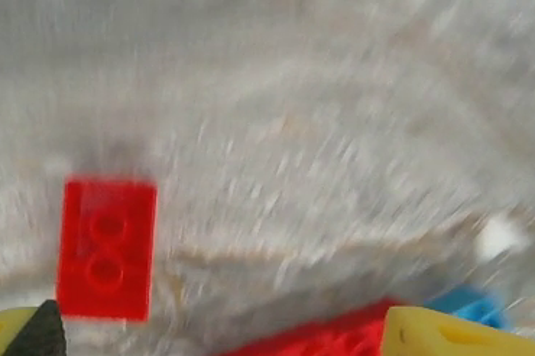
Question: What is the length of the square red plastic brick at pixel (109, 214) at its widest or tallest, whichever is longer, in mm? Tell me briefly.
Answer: Looks like 47 millimeters.

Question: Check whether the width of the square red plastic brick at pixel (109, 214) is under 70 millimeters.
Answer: Yes

